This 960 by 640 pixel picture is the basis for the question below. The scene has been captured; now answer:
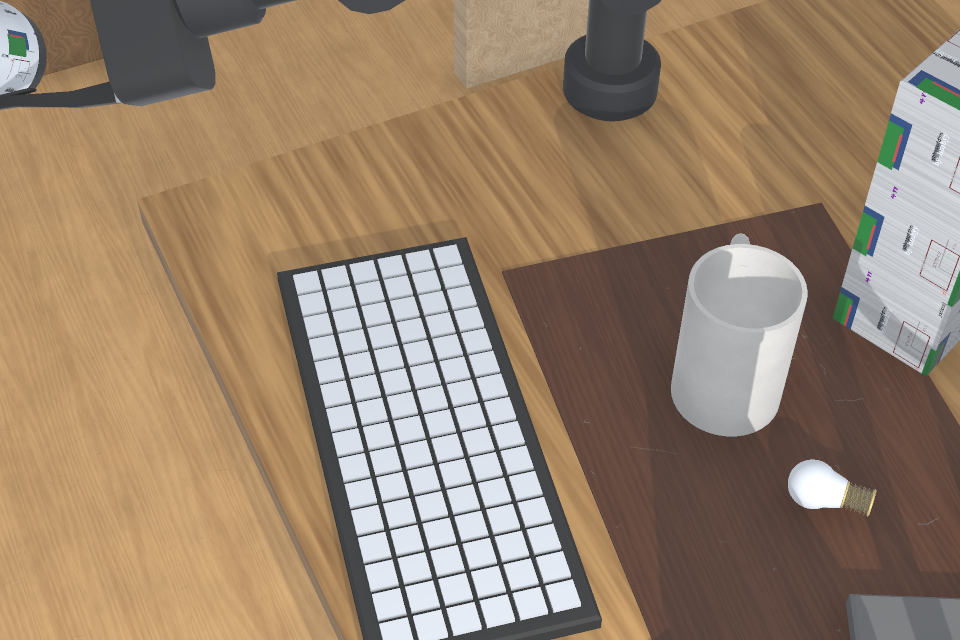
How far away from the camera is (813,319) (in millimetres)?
990

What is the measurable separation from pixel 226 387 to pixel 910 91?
0.45 metres

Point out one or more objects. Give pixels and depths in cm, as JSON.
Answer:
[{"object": "keyboard", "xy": [431, 452], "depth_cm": 90.4}, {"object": "mug", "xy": [731, 359], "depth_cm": 87.2}]

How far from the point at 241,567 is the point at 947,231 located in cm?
101.5

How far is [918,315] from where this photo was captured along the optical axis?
931mm

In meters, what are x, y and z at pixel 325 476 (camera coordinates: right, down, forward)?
(-0.092, 0.093, 0.894)

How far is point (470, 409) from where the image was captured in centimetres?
92.1

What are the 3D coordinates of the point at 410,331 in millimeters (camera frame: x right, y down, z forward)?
(-44, 7, 961)

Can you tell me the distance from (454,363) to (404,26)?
4.678 ft

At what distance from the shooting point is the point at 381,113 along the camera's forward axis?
7.082 ft

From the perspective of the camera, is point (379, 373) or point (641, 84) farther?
point (641, 84)

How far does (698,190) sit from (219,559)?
2.741 ft

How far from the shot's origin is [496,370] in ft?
3.09

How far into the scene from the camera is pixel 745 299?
928mm

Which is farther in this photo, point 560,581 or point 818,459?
point 818,459

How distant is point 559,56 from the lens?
7.308ft

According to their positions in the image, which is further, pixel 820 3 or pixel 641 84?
pixel 820 3

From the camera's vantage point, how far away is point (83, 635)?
161.6 centimetres
